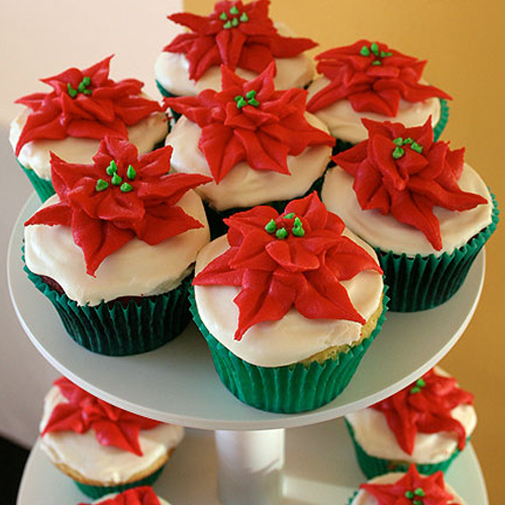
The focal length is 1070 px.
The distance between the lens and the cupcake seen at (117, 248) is 400mm.
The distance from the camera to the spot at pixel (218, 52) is 487mm.
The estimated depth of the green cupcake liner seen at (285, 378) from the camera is 391mm.
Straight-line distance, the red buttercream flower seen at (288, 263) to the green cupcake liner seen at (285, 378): 45mm.
